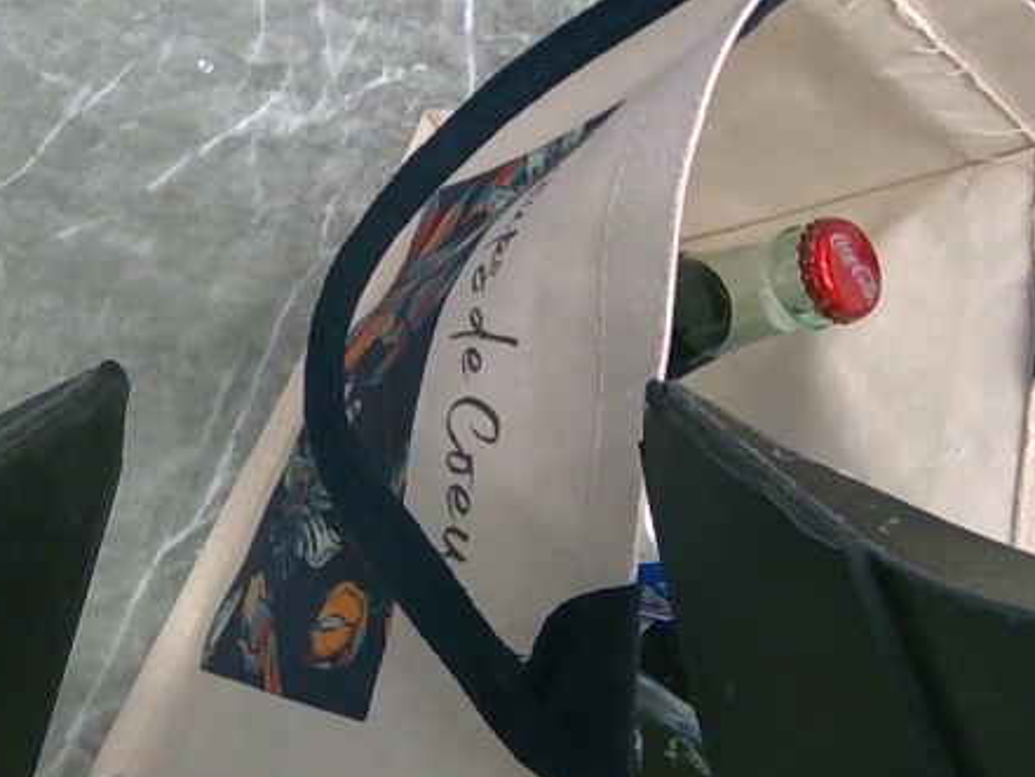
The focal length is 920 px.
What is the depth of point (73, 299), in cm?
36.9
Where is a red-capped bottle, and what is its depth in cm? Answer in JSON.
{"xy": [808, 278], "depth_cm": 23.0}
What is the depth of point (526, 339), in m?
0.218
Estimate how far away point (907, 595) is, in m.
0.068
